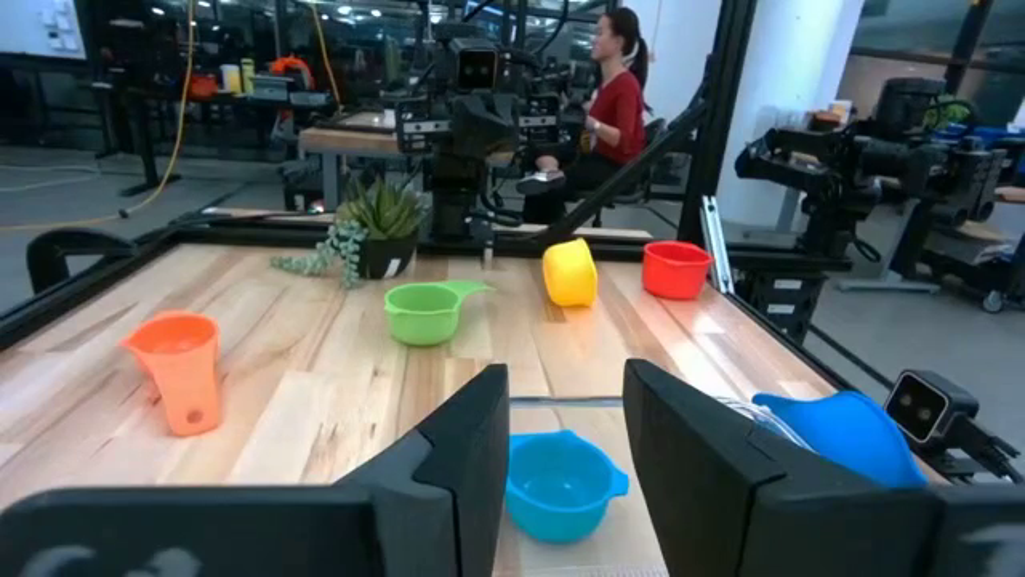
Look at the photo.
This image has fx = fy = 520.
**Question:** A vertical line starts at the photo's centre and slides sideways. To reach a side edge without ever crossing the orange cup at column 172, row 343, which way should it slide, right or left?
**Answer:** right

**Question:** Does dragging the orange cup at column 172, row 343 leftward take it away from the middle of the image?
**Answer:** yes

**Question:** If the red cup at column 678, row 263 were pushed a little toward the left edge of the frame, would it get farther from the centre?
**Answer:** no

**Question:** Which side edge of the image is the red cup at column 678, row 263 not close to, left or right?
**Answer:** left

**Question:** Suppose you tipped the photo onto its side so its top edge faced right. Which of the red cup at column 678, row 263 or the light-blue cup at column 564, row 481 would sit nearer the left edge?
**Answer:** the light-blue cup

